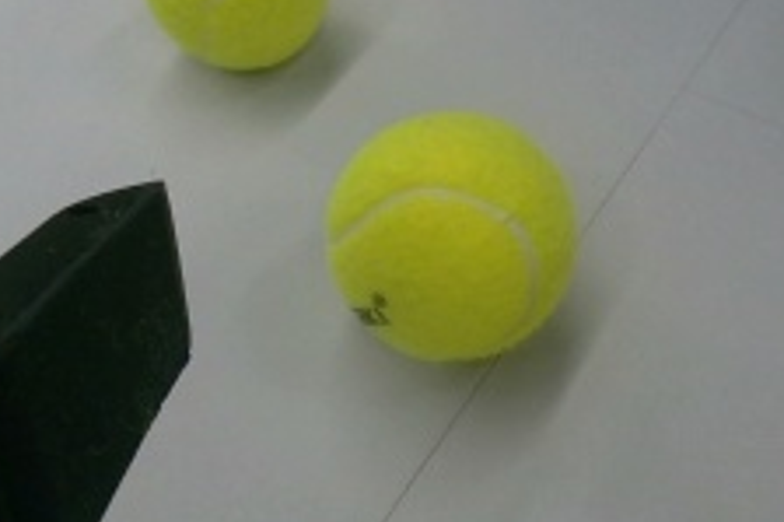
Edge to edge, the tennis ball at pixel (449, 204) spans 0.062 m.
